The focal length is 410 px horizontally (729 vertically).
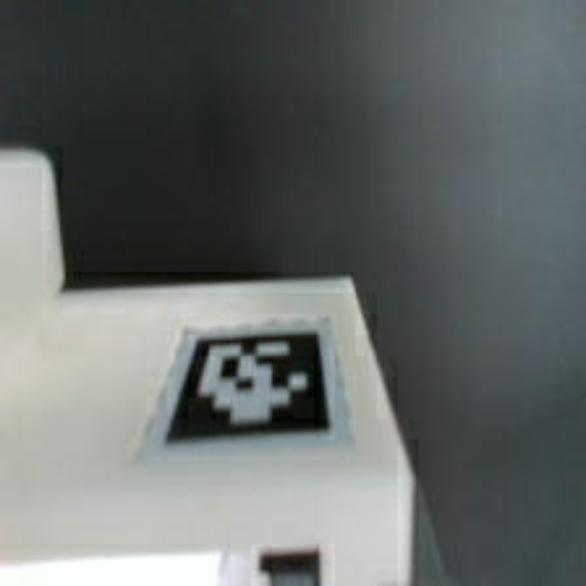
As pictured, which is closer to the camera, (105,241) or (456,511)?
(105,241)

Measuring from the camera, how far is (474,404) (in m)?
0.115

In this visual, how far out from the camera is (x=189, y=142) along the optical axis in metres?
0.094

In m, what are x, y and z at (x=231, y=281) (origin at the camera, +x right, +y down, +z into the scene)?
(-0.016, -0.001, 0.101)

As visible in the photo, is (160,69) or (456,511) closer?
(160,69)

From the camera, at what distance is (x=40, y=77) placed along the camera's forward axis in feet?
0.290

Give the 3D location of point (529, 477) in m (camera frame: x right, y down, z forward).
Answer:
(0.068, 0.031, 0.121)

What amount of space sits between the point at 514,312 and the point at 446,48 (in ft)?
0.146

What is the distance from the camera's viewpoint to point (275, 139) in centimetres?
9.6

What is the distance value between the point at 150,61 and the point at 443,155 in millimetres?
70

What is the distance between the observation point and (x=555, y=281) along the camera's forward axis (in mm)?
111

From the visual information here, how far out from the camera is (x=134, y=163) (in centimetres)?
9.4

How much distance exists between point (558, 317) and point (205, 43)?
0.329 ft

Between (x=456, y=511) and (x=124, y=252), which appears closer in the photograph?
(x=124, y=252)

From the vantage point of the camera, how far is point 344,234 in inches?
4.03

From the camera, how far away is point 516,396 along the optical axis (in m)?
0.116

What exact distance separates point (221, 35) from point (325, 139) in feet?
0.089

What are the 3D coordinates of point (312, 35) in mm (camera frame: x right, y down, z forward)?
(3, -32, 93)

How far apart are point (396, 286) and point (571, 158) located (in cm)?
4.8

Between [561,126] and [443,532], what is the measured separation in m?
0.069

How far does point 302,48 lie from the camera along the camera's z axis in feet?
0.307
